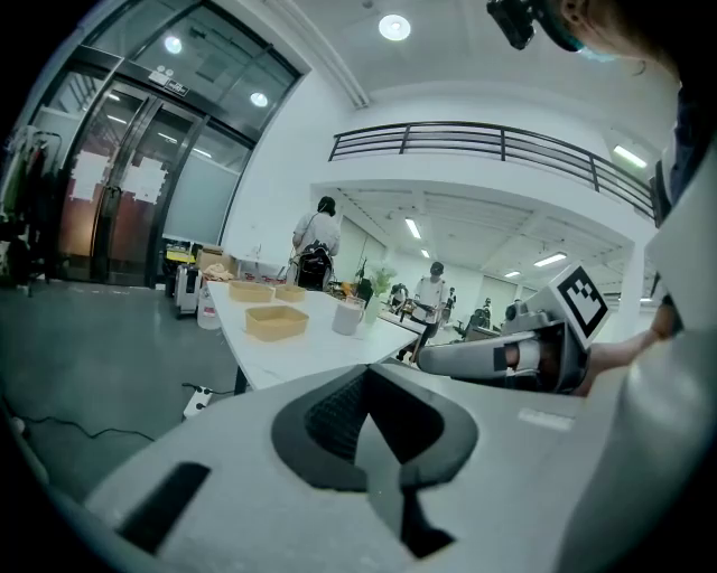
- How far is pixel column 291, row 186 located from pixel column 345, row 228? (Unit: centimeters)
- ~211.7 centimeters
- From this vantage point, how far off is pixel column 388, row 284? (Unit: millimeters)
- ~736 millimeters
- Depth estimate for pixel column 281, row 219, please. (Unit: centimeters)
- ~274.1 centimeters
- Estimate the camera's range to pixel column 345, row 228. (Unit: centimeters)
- ~464.8 centimeters
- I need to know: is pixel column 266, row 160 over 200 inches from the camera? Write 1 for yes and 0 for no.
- 0
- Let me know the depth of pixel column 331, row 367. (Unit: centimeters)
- ~33.9 centimeters
